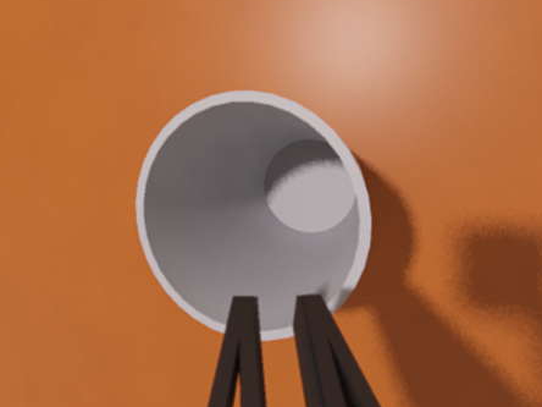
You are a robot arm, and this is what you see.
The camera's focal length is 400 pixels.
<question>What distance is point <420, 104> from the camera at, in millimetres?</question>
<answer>191</answer>
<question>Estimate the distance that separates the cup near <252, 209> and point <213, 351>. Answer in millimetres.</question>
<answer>105</answer>
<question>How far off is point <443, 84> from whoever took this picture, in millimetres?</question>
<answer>187</answer>
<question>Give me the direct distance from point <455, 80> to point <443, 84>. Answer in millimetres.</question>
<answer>5</answer>
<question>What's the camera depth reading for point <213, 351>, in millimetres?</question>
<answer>250</answer>
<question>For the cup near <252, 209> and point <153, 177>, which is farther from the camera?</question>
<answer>cup near <252, 209></answer>
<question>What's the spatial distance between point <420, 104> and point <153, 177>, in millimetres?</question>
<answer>129</answer>
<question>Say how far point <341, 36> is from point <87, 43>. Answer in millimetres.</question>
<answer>160</answer>
